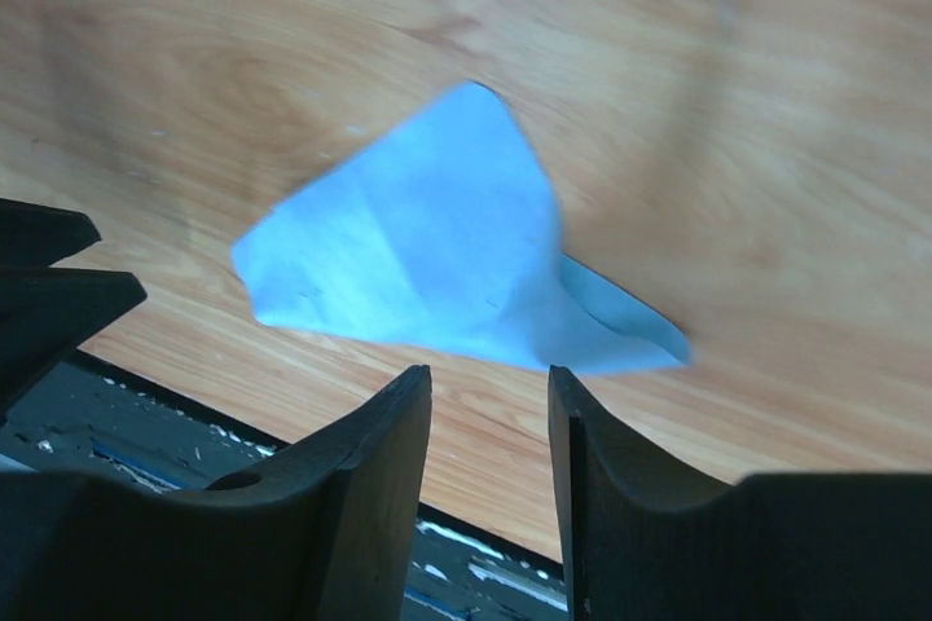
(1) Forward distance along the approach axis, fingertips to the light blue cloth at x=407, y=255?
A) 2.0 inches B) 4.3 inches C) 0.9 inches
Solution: A
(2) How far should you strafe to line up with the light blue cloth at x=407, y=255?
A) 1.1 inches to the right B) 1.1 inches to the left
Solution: B
